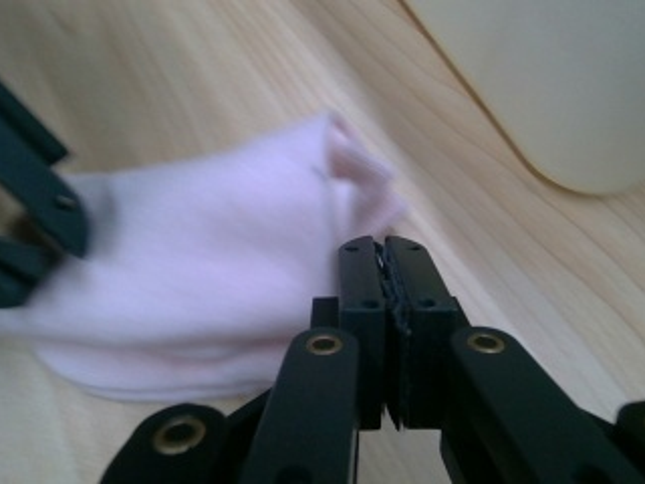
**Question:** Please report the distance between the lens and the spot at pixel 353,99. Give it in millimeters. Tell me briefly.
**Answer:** 158mm, roughly.

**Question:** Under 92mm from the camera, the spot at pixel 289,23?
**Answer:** nope

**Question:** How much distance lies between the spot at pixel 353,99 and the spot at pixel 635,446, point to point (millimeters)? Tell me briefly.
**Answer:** Somewhere around 134mm.

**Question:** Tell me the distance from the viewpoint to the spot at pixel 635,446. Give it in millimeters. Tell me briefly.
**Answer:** 49mm.

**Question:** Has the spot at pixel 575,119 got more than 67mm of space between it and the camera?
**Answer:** yep

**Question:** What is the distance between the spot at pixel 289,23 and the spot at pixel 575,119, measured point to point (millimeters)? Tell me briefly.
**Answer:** Estimated: 112mm.

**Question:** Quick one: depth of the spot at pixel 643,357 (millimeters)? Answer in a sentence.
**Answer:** Its depth is about 122mm.

